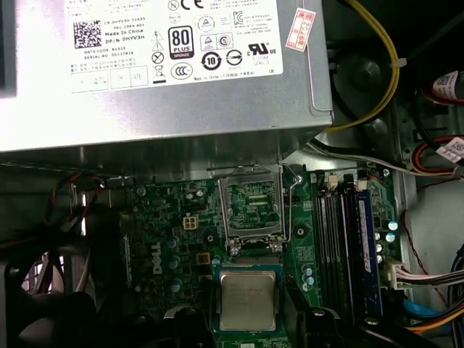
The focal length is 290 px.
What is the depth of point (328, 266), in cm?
23.4
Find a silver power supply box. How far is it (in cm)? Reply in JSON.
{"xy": [121, 86], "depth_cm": 10.2}
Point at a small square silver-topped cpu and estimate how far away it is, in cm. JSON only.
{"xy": [247, 290], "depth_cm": 15.1}
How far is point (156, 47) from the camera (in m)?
0.10
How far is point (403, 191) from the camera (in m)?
0.24
